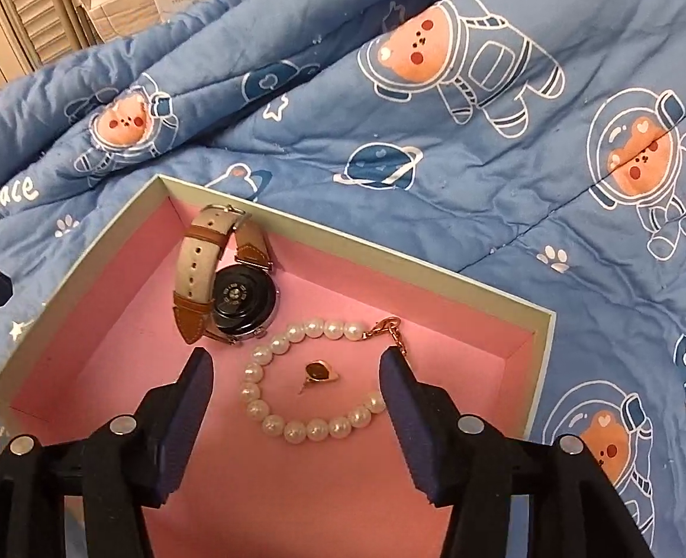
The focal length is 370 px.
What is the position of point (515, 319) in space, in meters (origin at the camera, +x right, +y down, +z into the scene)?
(0.070, 0.017, 0.135)

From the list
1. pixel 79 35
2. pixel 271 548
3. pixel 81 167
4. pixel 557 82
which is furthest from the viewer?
pixel 79 35

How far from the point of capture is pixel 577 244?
7.22 inches

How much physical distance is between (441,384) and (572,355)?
2.95 inches

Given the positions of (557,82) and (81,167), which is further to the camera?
(81,167)

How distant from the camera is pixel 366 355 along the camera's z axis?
0.167 metres

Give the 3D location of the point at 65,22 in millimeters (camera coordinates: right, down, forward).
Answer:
(-819, -786, 654)

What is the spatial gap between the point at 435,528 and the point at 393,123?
21.2 centimetres

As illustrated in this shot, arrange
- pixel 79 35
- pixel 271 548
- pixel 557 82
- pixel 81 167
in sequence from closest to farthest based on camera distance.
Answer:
pixel 271 548, pixel 557 82, pixel 81 167, pixel 79 35

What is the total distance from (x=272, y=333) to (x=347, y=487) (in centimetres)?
8.1

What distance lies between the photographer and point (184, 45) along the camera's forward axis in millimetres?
188

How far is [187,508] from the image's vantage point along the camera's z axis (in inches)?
5.03

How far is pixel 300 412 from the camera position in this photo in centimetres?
15.3

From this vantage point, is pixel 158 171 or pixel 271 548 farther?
pixel 158 171

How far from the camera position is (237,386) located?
159mm

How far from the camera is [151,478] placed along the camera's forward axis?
60 millimetres

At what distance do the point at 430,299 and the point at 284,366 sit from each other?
0.072 metres

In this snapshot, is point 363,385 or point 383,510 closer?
point 383,510

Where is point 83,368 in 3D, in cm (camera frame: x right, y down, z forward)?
(-14.0, 5.2, 15.8)

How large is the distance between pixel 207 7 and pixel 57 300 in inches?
9.53

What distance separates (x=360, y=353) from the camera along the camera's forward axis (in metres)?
0.167

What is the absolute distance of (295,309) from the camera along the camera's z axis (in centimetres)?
17.9
